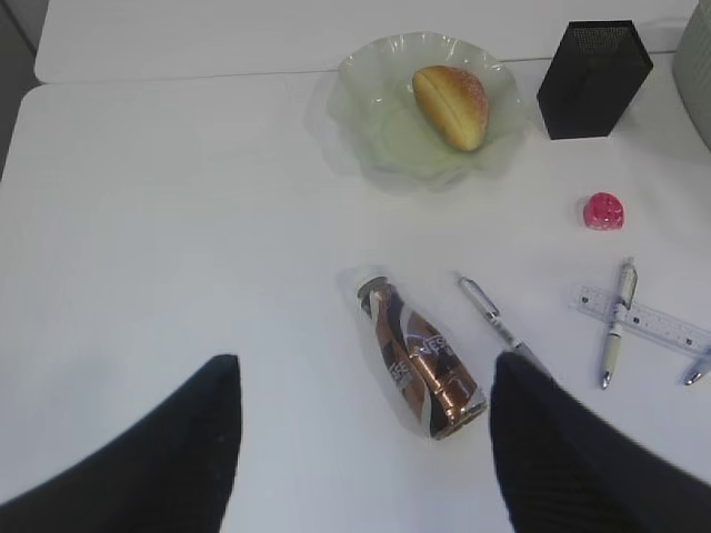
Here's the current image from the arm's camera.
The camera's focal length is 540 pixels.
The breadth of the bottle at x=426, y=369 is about 5.4cm.
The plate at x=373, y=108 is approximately 21.1cm in width.
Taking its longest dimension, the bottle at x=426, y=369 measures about 14.7cm.
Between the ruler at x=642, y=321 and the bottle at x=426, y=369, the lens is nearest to the bottle.
